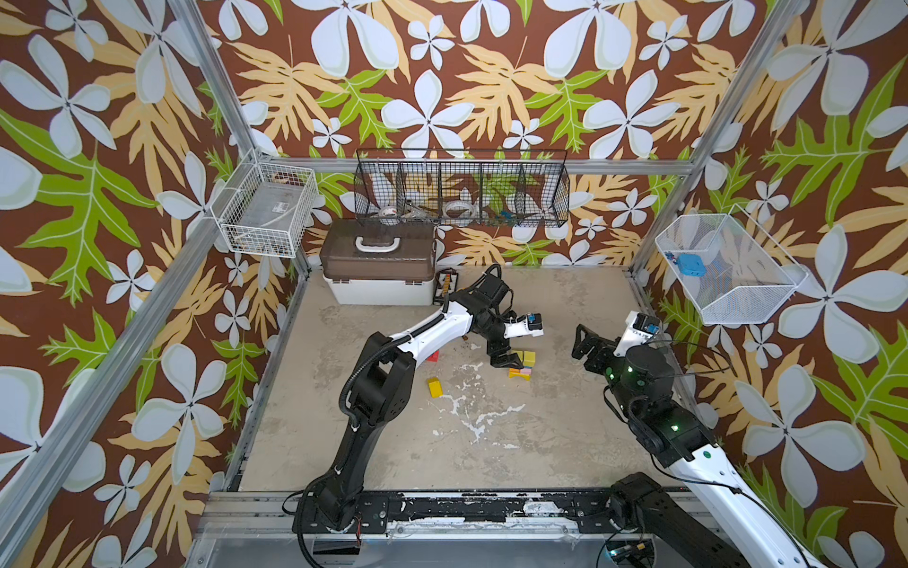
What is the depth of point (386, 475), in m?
0.810
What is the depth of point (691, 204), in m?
0.992
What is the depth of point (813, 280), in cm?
63.7
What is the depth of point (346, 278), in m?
1.007
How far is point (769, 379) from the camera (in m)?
0.728
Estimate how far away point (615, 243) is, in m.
1.182
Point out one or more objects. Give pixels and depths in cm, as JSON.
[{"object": "aluminium corner frame post", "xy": [695, 162], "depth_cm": 93.5}, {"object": "yellow wooden block", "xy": [435, 385], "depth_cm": 93.2}, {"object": "black base rail", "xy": [589, 510], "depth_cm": 75.5}, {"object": "blue object in basket", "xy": [692, 264], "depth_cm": 87.2}]
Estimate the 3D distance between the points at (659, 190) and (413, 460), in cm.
102.3
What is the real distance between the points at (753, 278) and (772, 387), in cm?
23.6
